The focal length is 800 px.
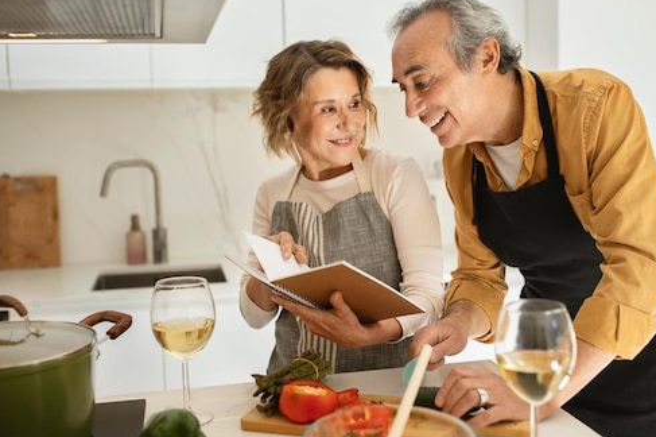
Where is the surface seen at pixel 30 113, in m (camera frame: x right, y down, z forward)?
(-1.26, -0.44, 3.43)

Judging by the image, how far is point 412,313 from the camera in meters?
1.55

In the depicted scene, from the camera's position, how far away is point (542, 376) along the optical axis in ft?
3.38

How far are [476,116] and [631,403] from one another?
0.78 metres

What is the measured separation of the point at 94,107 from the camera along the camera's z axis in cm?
346

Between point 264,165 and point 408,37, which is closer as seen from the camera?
point 408,37

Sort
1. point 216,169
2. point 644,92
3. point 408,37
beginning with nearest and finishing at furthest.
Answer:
point 408,37 → point 644,92 → point 216,169

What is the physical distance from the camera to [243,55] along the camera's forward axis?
3.08m

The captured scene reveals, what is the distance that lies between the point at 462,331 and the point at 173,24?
2.76ft

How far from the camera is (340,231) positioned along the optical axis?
1.95 meters

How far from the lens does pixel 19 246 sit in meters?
3.40

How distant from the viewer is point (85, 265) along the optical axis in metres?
3.47

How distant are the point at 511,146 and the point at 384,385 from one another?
638mm

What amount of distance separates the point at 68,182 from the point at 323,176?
1.79 metres

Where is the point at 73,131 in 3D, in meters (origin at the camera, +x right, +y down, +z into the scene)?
(-1.09, -0.37, 3.46)

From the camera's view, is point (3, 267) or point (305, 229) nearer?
point (305, 229)

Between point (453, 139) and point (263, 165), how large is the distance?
1.87 m

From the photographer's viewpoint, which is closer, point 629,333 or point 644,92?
point 629,333

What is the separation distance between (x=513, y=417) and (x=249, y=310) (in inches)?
33.5

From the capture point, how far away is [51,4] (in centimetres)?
121

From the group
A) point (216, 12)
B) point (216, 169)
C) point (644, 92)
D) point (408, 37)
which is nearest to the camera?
point (216, 12)

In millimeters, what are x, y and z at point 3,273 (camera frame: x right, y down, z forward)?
(-1323, 222, 3313)

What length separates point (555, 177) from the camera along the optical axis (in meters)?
1.72
